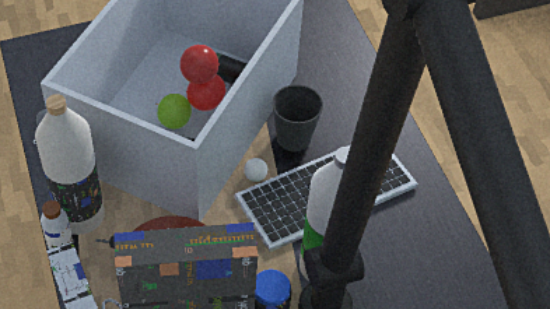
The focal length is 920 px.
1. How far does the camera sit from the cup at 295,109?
about 5.7 feet
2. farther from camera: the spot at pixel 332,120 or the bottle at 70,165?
the spot at pixel 332,120
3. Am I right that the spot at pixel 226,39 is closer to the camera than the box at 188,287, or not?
no
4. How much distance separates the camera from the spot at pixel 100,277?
about 5.1 feet
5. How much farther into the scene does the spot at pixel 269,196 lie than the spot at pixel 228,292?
about 1.0 feet
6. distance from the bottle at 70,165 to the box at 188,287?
about 1.0 feet
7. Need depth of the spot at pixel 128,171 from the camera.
about 5.3 feet
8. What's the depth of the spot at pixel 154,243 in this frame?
about 4.2 feet
